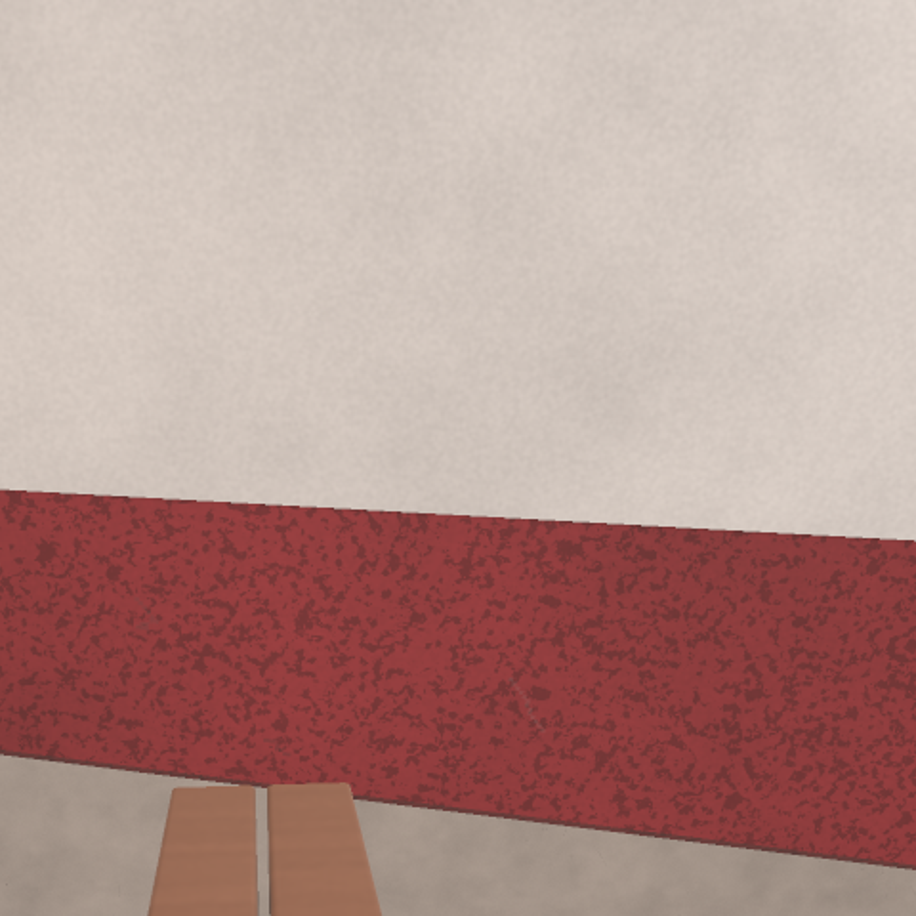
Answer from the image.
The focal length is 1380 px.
Which one, up or down in the camera frame, makes the tool point straight at the surface at <821, 147>? Format: JSON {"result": "up"}
Which one, up or down in the camera frame, makes the tool point straight at the surface at <783, 37>? Format: JSON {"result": "up"}
From the wrist camera, does the surface at <783, 37> show up left or right of the gripper? Format: JSON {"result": "right"}
Figure out the distance from the fingertips to the surface at <184, 714>. [mm] Format: JSON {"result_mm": 80}
Give me the depth of the surface at <821, 147>. [mm] Format: JSON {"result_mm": 148}
Relative to where the hand is now, is the surface at <821, 147> left or right? Format: JSON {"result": "right"}
